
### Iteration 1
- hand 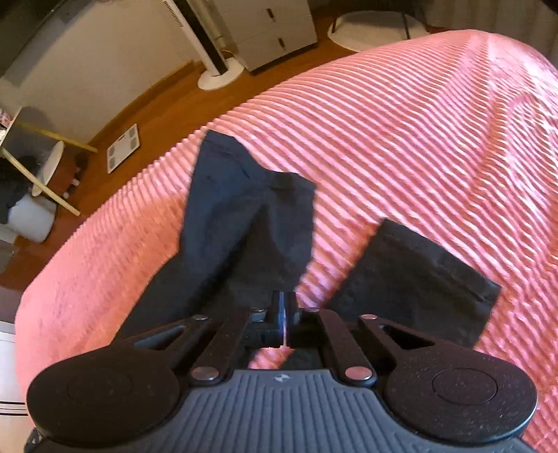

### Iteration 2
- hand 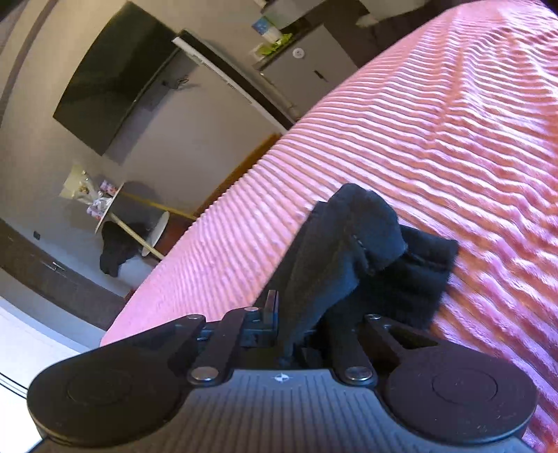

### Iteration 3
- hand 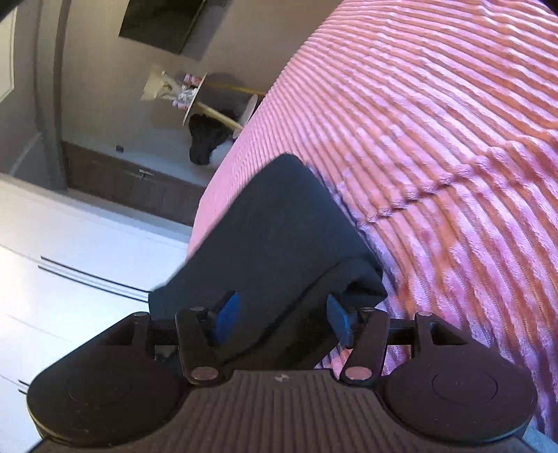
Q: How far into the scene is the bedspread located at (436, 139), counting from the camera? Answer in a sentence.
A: Its depth is about 15.1 centimeters.
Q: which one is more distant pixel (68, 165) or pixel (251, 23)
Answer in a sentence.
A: The more distant is pixel (68, 165).
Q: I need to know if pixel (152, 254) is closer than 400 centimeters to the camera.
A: Yes
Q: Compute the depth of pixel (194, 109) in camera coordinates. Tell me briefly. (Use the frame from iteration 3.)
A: 192.8 centimeters from the camera.
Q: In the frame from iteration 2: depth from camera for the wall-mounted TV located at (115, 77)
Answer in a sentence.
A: The wall-mounted TV located at (115, 77) sits about 119.6 centimeters away.
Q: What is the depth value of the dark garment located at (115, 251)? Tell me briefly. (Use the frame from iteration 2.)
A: Somewhere near 181.7 centimeters.
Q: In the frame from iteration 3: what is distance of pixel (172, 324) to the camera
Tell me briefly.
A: 8.3 centimeters, roughly.
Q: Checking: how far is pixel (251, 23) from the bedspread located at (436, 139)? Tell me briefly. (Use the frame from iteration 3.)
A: Estimated: 190.9 centimeters.
